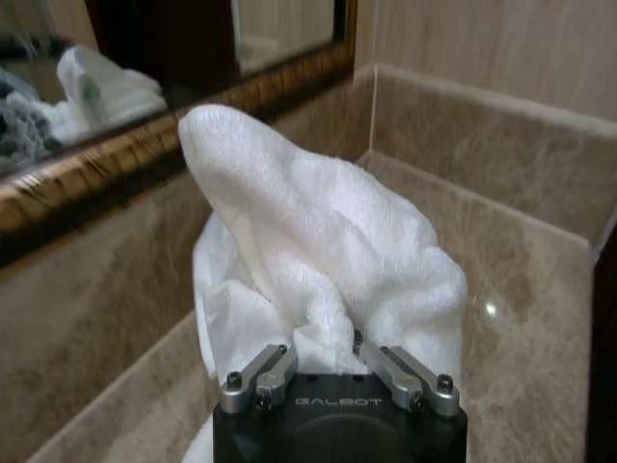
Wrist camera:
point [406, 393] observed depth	13.3 cm
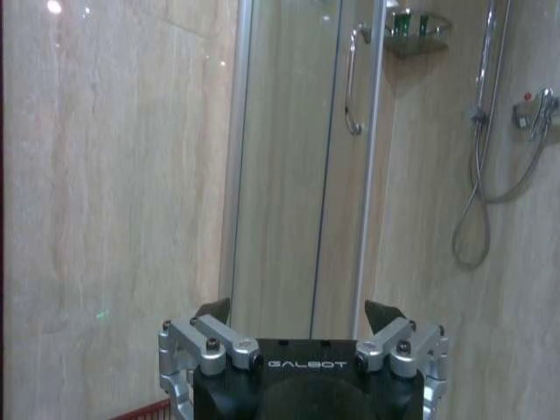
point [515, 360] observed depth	97.1 cm
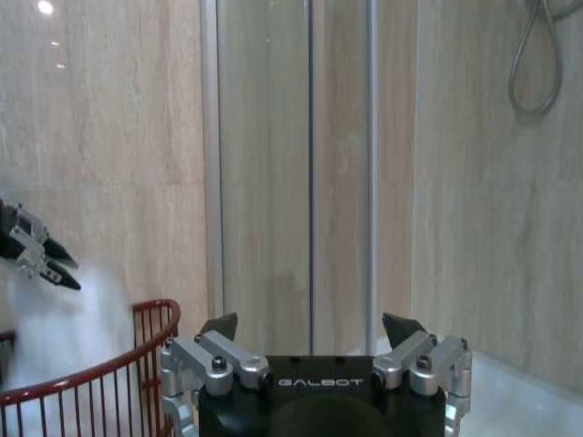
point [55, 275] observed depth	51.3 cm
